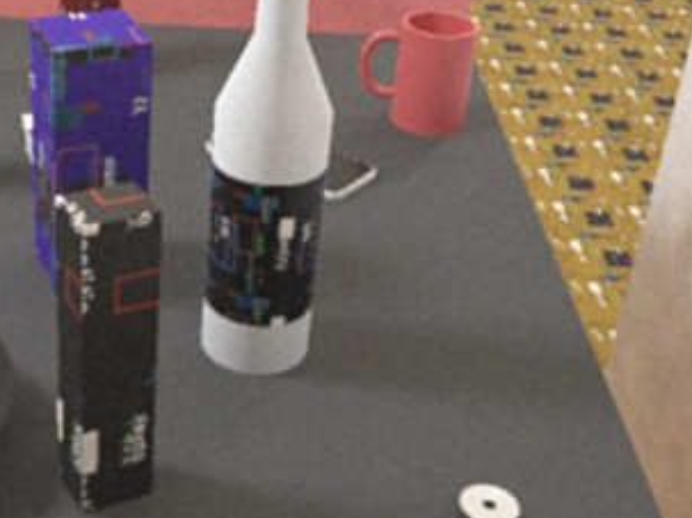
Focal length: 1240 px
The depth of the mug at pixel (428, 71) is 1.198 m.
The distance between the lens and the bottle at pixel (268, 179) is 0.790 m.
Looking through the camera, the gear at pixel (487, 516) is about 0.750 m away.
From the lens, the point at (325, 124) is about 0.792 m away.
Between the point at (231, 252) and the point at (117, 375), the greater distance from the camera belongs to the point at (231, 252).
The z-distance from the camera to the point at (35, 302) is 0.912 m.
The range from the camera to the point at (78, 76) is 0.838 m.
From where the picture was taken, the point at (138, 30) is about 0.865 m away.
